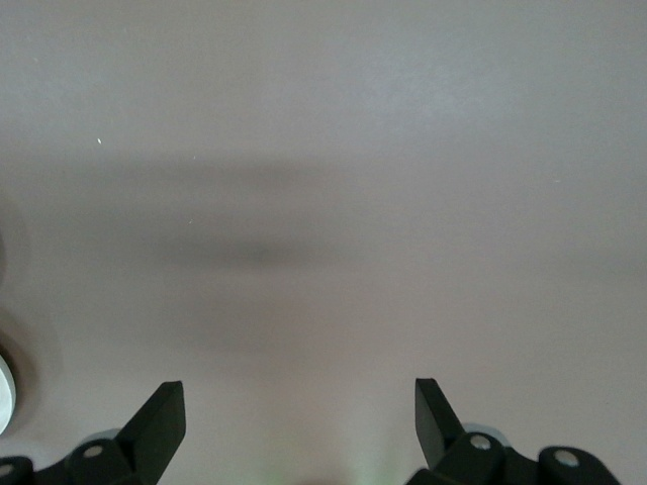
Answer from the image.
which is deeper point 152,446 or point 607,182
point 607,182

which is deeper point 332,224 or point 123,395
point 123,395

which is deeper point 260,206 or point 336,408
point 336,408

What's the depth to point 294,364? In inches, please. Just the number.
22.2

Work out how far point 294,364 is from point 123,395. In inches, please. Just the number.
10.7

In three-dimensional space, how far apart are point 336,408 and point 332,224? In inches, please. Just the number.
11.2

What distance separates point 607,182 from point 152,446? In inches, please. Just the number.
21.5

